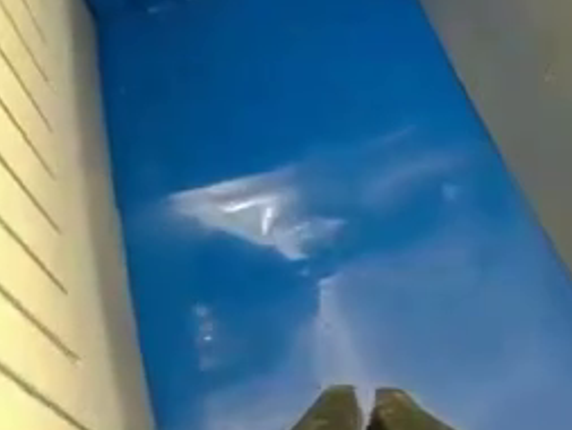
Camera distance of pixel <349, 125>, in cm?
36.8 cm
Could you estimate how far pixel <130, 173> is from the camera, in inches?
14.7 in
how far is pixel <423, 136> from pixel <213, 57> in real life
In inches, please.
5.0 in
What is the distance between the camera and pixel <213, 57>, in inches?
16.1 in
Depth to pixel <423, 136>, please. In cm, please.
35.6 cm
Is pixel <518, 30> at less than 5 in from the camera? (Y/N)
N
